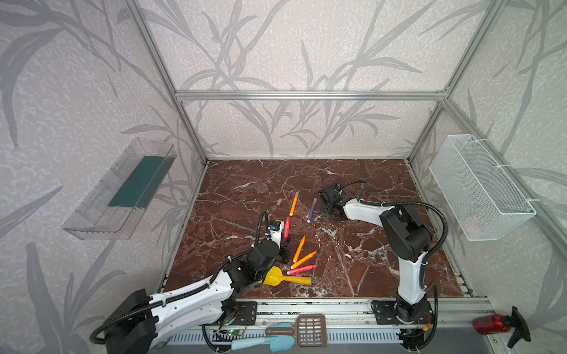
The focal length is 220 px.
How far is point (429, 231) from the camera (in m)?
0.546
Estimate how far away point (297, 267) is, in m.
0.851
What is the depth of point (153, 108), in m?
0.854
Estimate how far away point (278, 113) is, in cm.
105.9
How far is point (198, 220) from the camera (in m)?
0.988
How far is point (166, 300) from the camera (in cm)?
46.1
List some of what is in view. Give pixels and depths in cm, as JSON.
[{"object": "aluminium front rail", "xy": [469, 322], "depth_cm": 74.0}, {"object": "white wire basket", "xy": [480, 209], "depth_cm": 78.5}, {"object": "small circuit board", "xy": [233, 331], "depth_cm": 71.8}]
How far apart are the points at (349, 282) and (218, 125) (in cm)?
94.2
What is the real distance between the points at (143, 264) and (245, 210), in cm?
42.4
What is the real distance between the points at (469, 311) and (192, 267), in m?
1.036
